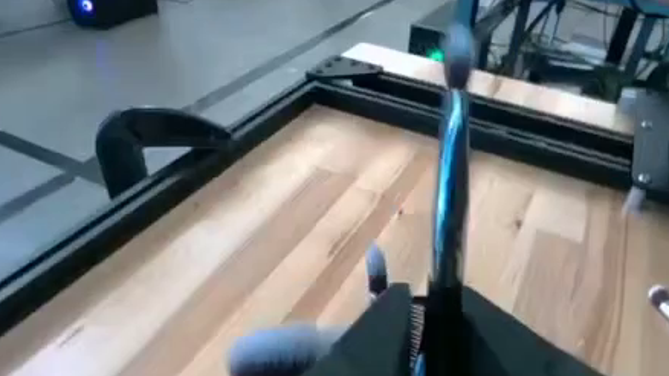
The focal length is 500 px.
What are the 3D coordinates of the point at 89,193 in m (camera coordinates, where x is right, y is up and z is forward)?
(-0.804, -0.022, 1.741)

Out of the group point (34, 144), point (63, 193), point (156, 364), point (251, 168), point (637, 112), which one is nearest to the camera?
point (156, 364)

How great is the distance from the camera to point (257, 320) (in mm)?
283

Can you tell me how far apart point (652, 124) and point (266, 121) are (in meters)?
0.357

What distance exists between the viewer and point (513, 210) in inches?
14.53

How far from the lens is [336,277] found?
310 millimetres

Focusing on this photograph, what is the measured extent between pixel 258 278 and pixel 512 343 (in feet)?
0.822

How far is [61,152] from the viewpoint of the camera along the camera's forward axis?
6.402ft

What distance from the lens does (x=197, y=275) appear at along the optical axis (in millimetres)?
312

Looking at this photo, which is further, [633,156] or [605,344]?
[633,156]

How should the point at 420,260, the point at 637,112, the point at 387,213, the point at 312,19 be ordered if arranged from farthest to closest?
the point at 312,19, the point at 637,112, the point at 387,213, the point at 420,260

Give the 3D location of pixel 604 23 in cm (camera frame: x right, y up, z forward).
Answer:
(147.2, 90.0, 260.2)

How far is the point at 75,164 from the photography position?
1.886 m

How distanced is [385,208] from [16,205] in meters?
1.688

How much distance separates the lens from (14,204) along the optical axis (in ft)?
5.561

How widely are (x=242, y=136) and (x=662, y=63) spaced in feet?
1.477

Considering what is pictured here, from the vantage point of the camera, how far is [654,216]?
0.361 metres

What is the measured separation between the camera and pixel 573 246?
33.3 centimetres

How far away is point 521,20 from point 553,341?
225.9 cm

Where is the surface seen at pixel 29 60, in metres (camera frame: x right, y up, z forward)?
(-1.458, 0.608, 2.615)

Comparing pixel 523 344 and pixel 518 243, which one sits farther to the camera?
pixel 518 243

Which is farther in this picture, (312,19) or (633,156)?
(312,19)

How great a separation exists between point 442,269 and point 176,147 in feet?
1.112
